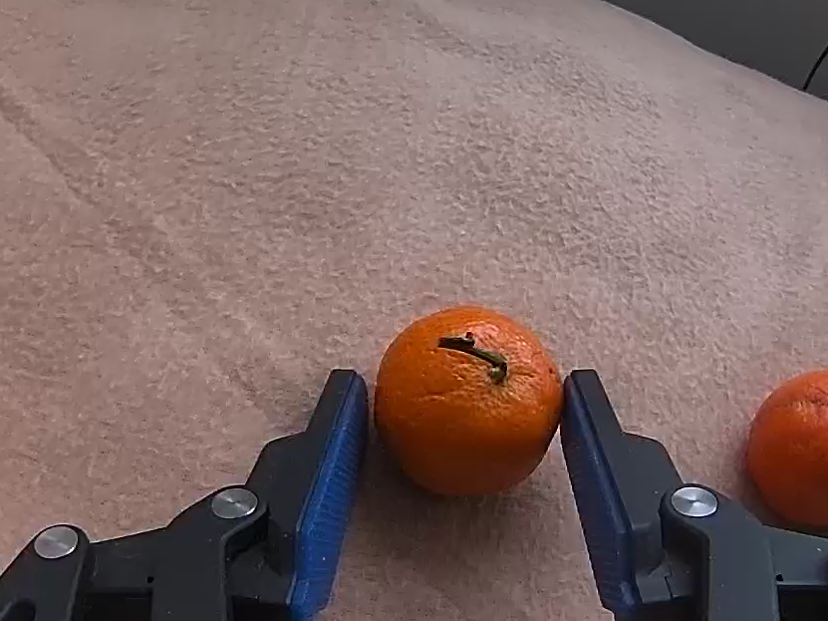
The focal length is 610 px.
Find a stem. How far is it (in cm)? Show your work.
Location: (451, 342)
Endpoints: (448, 337), (506, 374)
Size in the image = √((506 - 448)² + (374 - 337)²) = 69 px
Real size ≈ 1.2 cm
Depth = focal length × real size / size in the image = 610 × 1.2 / 69 = 10.6 cm
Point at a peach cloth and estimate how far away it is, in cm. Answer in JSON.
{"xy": [69, 238], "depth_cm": 12.1}
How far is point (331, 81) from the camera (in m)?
0.18
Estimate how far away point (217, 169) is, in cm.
14.6
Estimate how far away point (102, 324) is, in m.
0.11
